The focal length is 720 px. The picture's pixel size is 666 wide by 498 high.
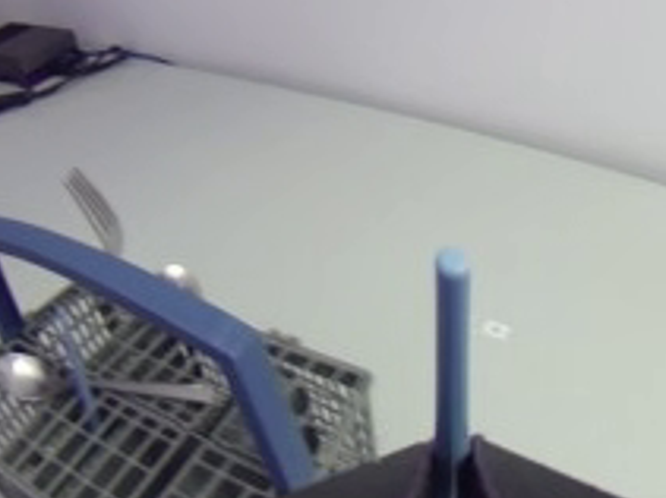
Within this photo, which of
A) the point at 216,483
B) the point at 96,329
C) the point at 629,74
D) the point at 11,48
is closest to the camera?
the point at 216,483

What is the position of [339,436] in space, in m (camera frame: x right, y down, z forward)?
(0.002, 0.089, 0.334)

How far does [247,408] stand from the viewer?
26.6 cm

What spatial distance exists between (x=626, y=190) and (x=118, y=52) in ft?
2.682

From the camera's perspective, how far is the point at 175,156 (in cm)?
81.8

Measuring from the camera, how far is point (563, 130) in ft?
2.368

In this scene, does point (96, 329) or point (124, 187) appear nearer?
point (96, 329)

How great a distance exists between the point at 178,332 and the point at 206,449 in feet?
0.299

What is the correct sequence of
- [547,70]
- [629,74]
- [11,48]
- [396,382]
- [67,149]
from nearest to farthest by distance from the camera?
[396,382] < [629,74] < [547,70] < [67,149] < [11,48]

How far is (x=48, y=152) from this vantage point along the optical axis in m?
0.879

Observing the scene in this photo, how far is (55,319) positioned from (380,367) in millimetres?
234

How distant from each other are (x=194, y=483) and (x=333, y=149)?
20.49 inches

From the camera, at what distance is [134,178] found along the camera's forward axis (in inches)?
31.20

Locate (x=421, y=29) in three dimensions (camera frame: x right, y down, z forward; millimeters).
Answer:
(92, -243, 765)

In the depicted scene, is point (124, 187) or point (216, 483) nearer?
point (216, 483)

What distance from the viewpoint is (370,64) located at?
836 mm

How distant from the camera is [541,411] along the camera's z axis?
1.531 ft

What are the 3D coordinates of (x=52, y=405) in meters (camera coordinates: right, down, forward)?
(-0.156, 0.083, 0.367)

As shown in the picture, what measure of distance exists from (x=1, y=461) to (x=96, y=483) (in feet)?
0.199

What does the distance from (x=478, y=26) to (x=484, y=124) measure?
11.5cm

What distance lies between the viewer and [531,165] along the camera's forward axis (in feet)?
2.336

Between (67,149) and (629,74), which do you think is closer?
(629,74)

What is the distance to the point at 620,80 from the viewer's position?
64.9 centimetres
